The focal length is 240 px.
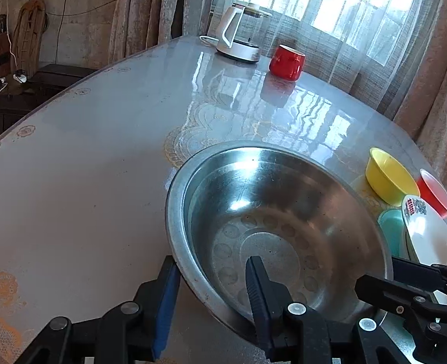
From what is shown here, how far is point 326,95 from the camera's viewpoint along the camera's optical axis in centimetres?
66.0

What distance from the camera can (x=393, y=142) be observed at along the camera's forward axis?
58.7 cm

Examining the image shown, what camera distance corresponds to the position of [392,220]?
0.885 ft

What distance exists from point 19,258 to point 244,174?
195 millimetres

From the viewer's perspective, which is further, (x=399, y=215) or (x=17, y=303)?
(x=399, y=215)

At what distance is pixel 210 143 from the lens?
0.29 meters

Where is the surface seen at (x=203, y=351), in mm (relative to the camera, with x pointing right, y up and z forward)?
(-11, -106, 125)

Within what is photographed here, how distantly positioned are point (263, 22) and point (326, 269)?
1077 mm

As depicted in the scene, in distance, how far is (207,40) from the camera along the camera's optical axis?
69.7cm

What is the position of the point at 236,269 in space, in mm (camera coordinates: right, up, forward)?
(10, -65, 174)

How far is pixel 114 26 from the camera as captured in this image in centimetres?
98.6

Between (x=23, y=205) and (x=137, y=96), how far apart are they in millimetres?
233

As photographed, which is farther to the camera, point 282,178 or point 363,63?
point 363,63

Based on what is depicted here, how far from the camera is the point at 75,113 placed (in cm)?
26.5

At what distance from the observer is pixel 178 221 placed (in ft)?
0.42

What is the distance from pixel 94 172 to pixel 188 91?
23.4 centimetres

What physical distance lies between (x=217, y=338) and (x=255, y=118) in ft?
1.05

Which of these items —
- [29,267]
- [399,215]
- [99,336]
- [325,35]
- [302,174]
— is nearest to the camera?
[99,336]

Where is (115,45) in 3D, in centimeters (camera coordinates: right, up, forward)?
(-56.3, 74.2, 105.1)

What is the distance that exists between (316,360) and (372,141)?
58.9 cm

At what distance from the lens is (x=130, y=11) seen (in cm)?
91.1

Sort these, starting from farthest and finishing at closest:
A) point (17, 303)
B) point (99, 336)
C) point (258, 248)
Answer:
point (258, 248) > point (17, 303) > point (99, 336)

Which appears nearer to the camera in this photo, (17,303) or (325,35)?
(17,303)
